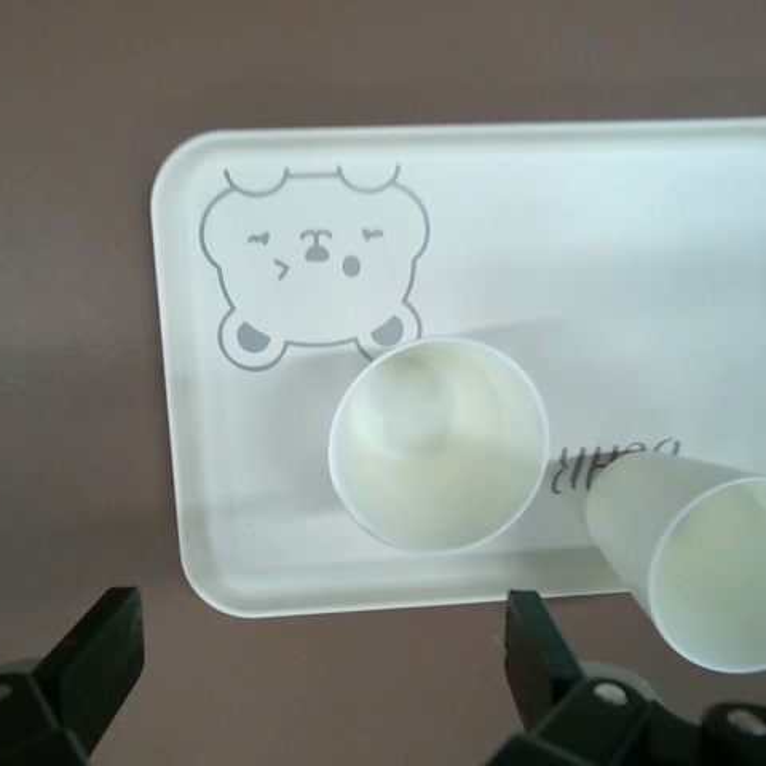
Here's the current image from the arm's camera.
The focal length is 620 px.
Does the tray near 642,262 show up to the right of the hand in the frame?
Yep
Assuming the tray near 642,262 stays put, should the cup be carried down or up in the picture to reach it?
Up
Assuming the gripper does not move, does the cup need to slide leftward to line up with it?
Yep
